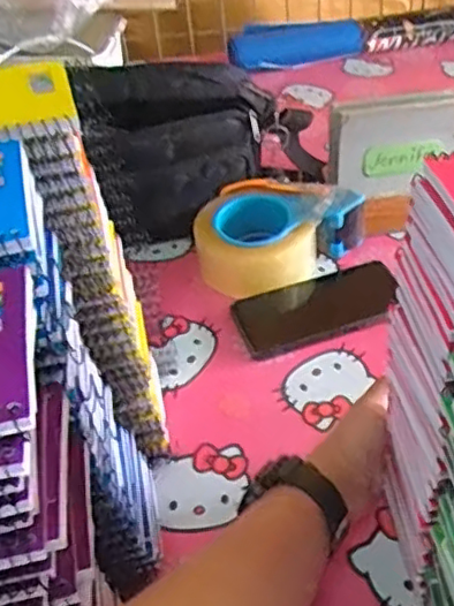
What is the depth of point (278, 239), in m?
0.689
